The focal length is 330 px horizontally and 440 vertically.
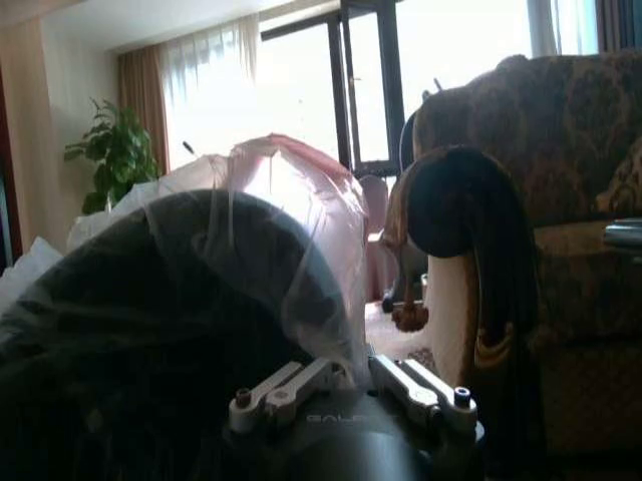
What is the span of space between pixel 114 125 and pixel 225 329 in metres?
3.42

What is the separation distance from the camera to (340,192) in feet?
0.78

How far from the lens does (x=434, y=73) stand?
3.33 metres

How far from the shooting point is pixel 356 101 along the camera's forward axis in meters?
3.27

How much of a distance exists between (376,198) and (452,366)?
2471 millimetres

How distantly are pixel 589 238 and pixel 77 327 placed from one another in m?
0.94

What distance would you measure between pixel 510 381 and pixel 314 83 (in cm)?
327.6

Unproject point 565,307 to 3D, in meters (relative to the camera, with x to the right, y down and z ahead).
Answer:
(0.553, 0.102, 0.740)

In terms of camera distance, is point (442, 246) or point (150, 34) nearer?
point (442, 246)

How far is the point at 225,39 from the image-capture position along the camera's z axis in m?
3.56

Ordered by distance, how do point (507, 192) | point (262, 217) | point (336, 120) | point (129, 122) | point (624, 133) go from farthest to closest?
point (336, 120) → point (129, 122) → point (624, 133) → point (507, 192) → point (262, 217)

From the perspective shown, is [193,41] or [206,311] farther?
[193,41]

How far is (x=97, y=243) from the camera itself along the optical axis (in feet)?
0.65

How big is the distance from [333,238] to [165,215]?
107 millimetres

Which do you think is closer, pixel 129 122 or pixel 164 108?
pixel 129 122

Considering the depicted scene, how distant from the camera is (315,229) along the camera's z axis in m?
0.21

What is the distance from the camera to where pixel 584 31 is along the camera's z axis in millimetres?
2894

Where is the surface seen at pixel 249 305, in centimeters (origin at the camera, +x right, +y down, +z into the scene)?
(-4.7, 2.8, 20.8)

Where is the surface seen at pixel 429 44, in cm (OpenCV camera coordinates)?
(110.9, -158.3, 337.5)

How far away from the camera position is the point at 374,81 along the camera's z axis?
11.256 feet

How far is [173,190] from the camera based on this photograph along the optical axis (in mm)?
211

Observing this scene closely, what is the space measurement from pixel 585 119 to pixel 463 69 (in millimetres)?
2359

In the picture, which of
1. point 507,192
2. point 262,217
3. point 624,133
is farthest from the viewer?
point 624,133
